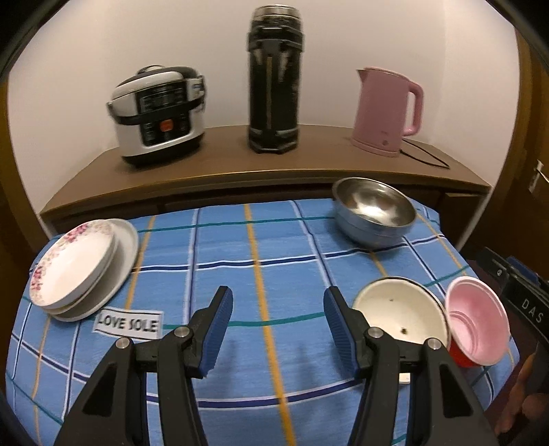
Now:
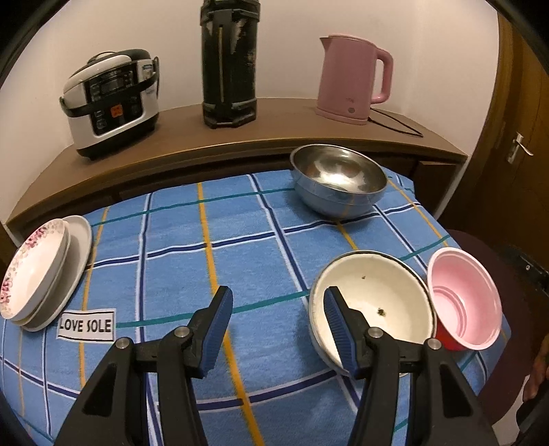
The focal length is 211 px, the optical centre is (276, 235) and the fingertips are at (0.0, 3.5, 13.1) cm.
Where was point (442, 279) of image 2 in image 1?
[459, 305]
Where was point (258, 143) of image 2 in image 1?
[302, 172]
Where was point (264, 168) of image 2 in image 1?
[306, 195]
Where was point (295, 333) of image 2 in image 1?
[331, 344]
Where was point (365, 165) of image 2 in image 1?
[397, 199]
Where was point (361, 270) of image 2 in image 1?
[389, 293]
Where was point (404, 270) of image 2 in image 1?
[426, 295]
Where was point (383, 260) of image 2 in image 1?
[408, 285]
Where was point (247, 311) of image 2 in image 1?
[291, 323]
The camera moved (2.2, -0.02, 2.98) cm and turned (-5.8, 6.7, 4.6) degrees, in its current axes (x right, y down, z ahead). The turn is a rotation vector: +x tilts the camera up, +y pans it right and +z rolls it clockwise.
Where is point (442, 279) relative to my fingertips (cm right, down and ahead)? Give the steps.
In image 1: (459, 305)
Lens distortion: too large to triangulate
Depth by eye ≈ 18.2 cm
Right of the camera ≈ 19.0 cm
Down from the camera ≈ 5.0 cm
Offset = (right, down, depth) - fingertips = (19.0, 5.0, 18.2) - (0.0, 3.5, 13.1) = (19.0, 1.5, 5.1) cm
Is that point where the fingertips would close? no
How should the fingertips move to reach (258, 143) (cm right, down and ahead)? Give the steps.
In image 1: (302, 172)
Lens distortion: too large to triangulate
Depth by eye ≈ 31.2 cm
Right of the camera ≈ -2.8 cm
Down from the camera ≈ -14.7 cm
Offset = (right, down, depth) - fingertips = (-2.8, -14.7, 31.2) - (0.0, 3.5, 13.1) = (-2.8, -18.2, 18.1) cm
Is that point where the fingertips would close? no
